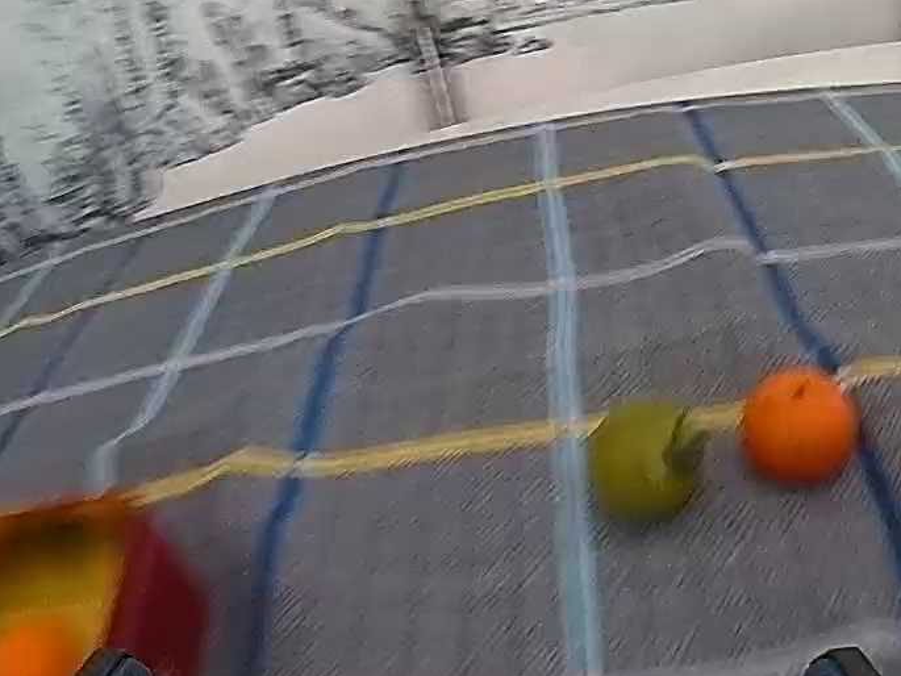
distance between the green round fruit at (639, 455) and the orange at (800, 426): 5.2 cm
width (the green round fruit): 3.4 cm
